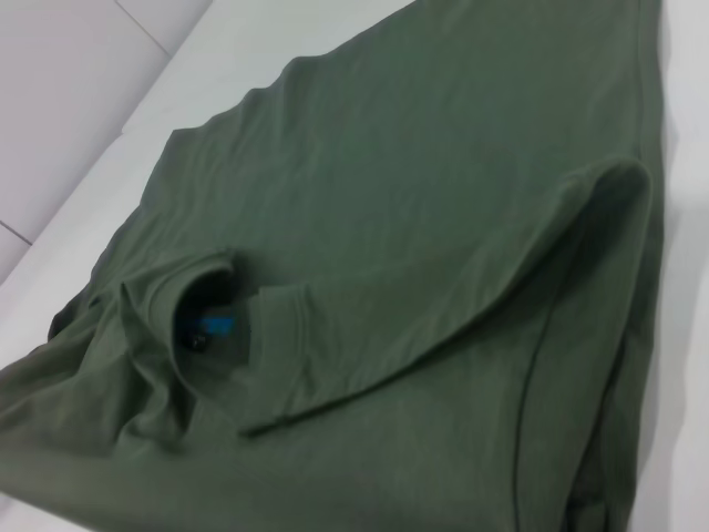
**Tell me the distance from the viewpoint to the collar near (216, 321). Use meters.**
I'd estimate 0.409 meters.

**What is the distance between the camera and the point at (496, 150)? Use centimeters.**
About 35.0 centimeters from the camera.

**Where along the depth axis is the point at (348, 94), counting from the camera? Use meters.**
Somewhere near 0.513 meters.

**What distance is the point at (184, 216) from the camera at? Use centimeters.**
The depth is 56.3 centimeters.

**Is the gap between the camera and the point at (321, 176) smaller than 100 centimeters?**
Yes

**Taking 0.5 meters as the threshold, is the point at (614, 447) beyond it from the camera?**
No

